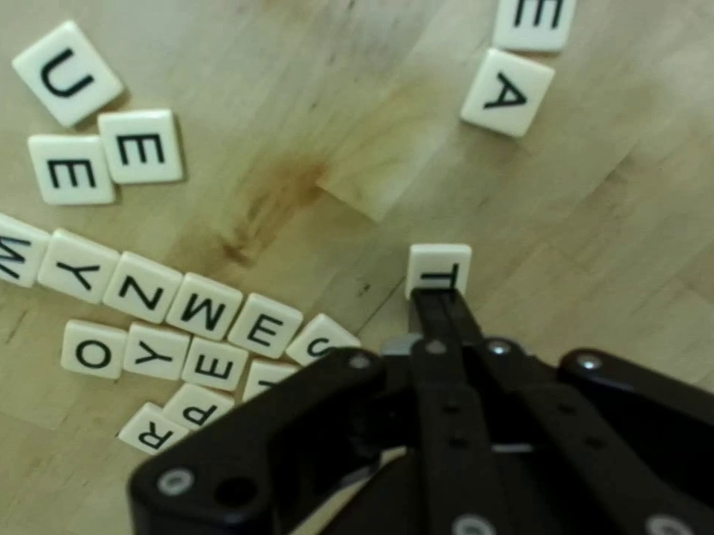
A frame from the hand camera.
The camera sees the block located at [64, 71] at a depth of 5.2 inches.
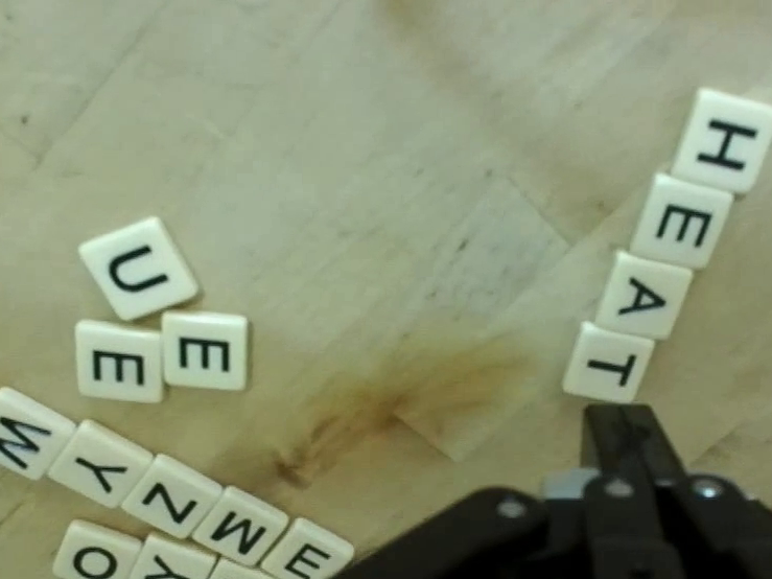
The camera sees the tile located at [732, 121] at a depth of 6.5 inches.
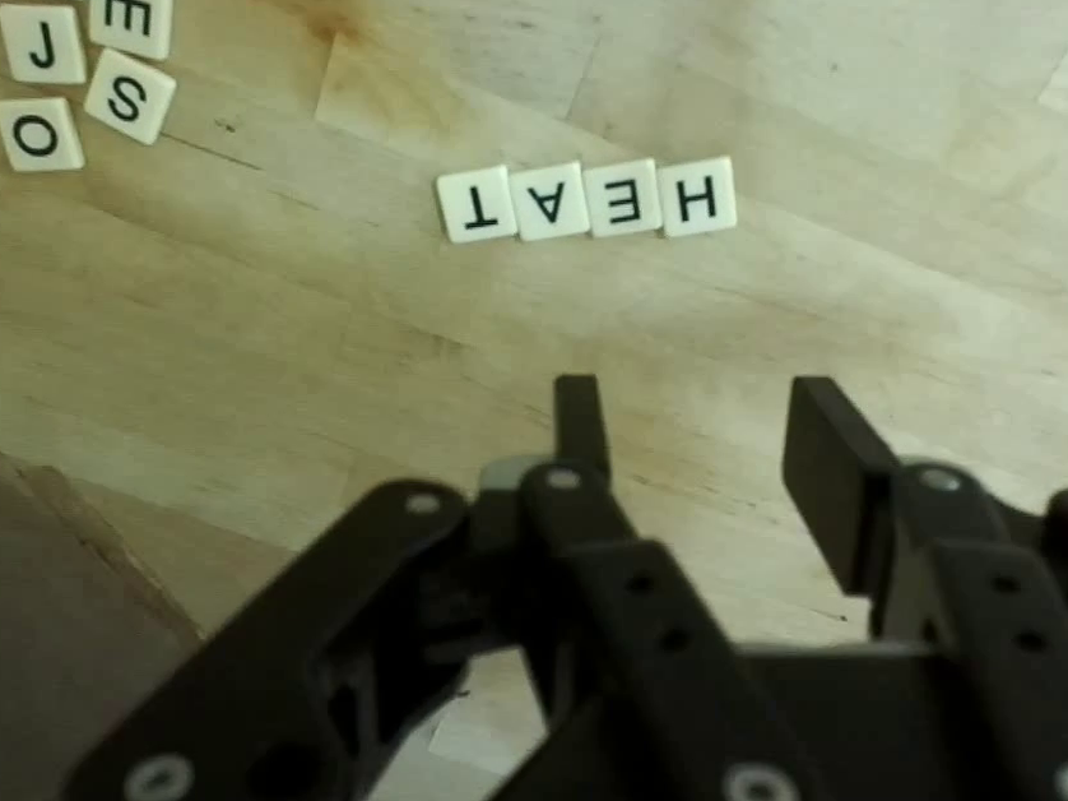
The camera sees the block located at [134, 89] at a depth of 9.4 inches.
